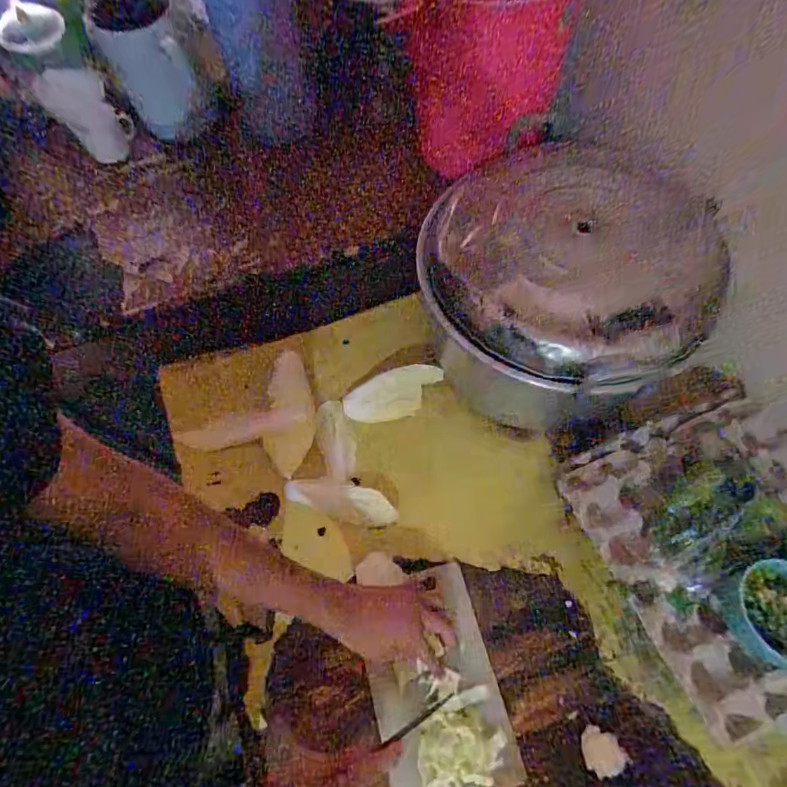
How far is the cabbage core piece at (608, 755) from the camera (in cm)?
53.3
